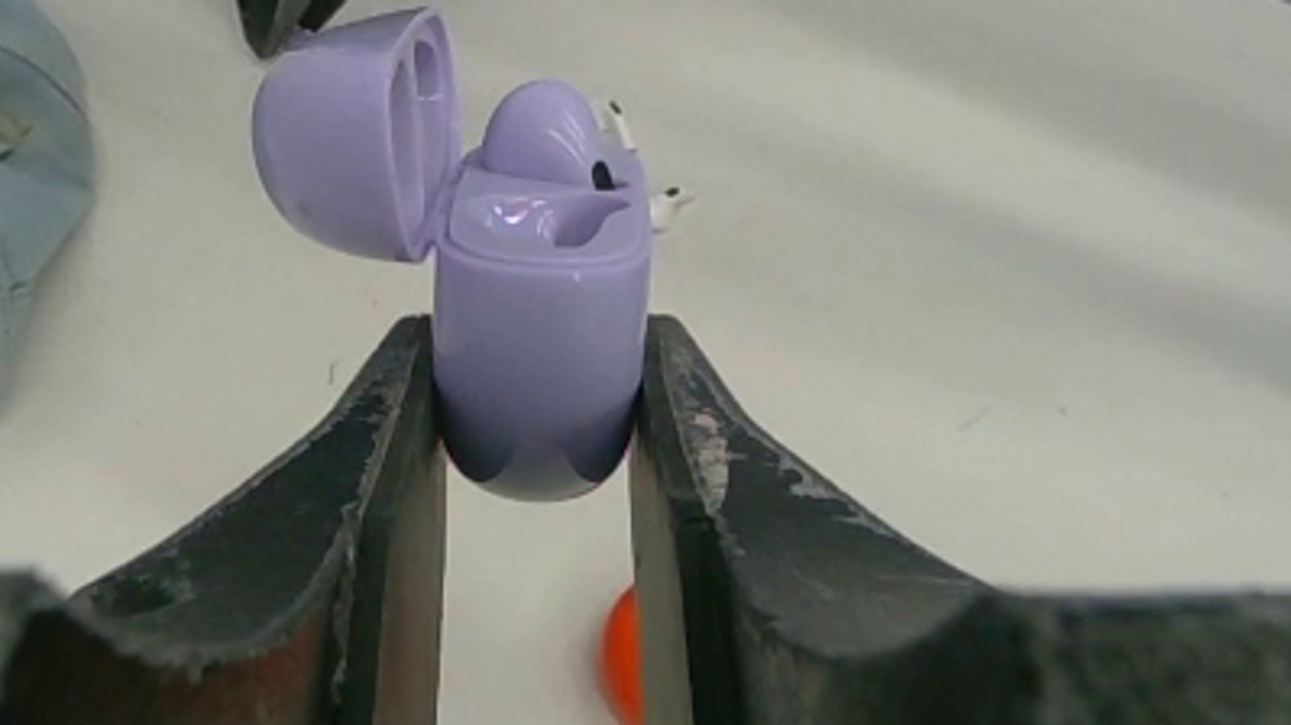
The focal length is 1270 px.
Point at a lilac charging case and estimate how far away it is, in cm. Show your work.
Location: (535, 231)
Endpoints: (350, 27), (630, 432)
Size in the image = √((630 - 350)² + (432 - 27)²) = 492 px
Real size ≈ 4.7 cm
Distance = focal length × real size / size in the image = 1270 × 4.7 / 492 = 12.1 cm
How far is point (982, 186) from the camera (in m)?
0.516
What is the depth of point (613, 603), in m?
0.352
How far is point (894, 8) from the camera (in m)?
0.617
